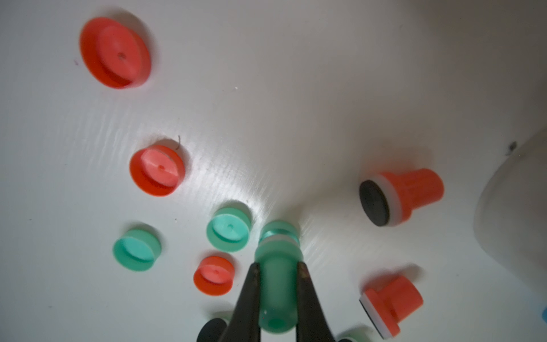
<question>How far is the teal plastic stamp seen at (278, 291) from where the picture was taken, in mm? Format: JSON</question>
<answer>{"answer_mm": 76}</answer>
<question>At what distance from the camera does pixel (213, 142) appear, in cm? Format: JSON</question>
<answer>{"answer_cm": 10.4}</answer>
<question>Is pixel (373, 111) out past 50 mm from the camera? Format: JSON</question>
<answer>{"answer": true}</answer>
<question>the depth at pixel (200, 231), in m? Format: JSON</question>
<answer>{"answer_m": 0.123}</answer>
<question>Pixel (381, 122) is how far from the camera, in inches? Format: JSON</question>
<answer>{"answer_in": 4.0}</answer>
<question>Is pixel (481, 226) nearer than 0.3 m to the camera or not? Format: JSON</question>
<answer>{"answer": true}</answer>
